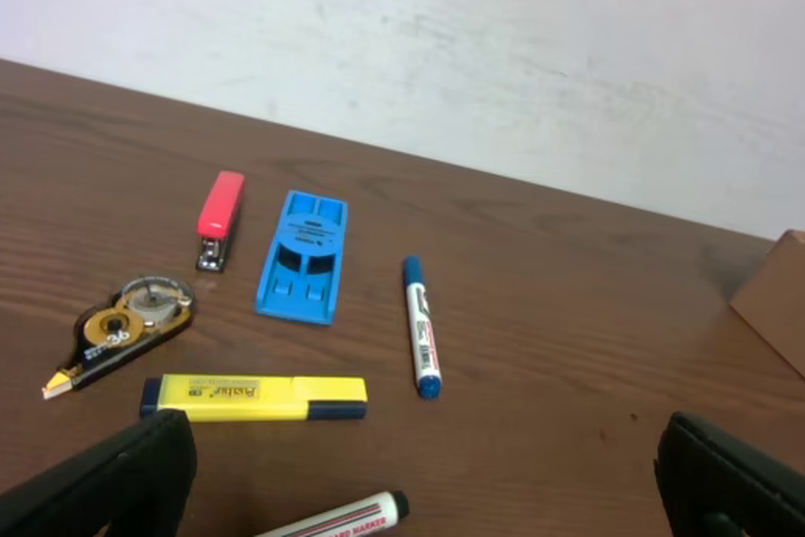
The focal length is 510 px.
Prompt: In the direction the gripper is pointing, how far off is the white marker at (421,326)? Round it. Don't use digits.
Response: twenty-two centimetres

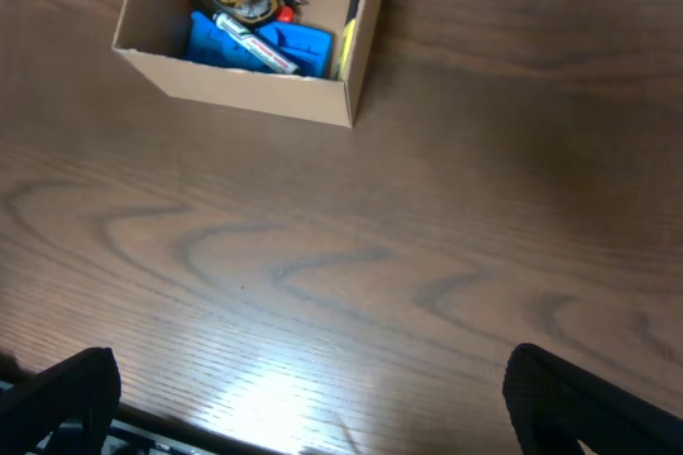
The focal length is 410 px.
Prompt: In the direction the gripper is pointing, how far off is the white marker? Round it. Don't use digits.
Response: thirty-two centimetres

